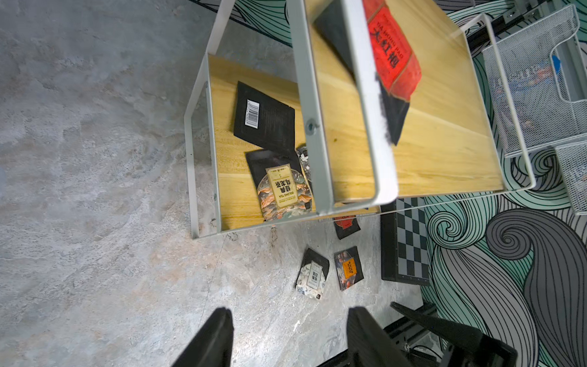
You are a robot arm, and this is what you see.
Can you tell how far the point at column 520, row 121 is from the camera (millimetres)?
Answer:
547
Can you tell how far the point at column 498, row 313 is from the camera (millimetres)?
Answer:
634
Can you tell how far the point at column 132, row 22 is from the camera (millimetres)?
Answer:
384
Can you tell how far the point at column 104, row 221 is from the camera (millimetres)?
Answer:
307
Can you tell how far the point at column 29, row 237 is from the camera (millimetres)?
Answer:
265
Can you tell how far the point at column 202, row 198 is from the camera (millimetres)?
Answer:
389
